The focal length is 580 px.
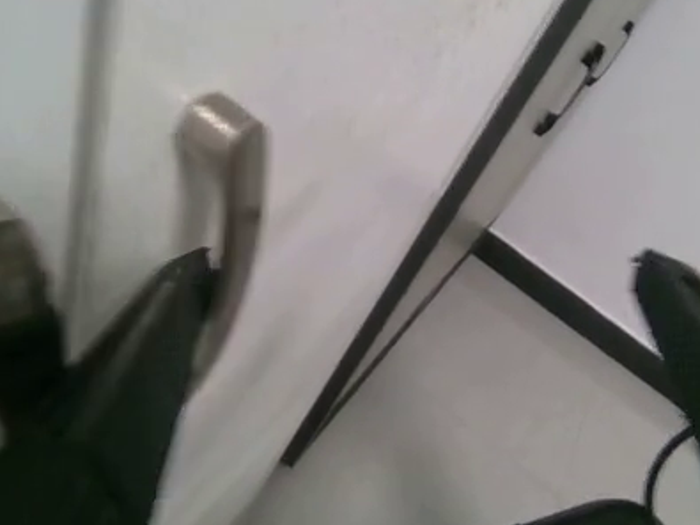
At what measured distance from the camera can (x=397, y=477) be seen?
3.044 feet

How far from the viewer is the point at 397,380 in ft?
3.424

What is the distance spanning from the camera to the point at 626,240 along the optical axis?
1.145 m

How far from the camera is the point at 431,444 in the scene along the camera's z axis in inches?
39.25

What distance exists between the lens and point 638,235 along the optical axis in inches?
45.13

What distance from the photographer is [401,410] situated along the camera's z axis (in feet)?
3.339

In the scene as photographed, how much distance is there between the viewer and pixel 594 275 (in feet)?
3.849

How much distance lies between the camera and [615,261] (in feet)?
3.811

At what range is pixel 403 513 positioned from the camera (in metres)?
0.910
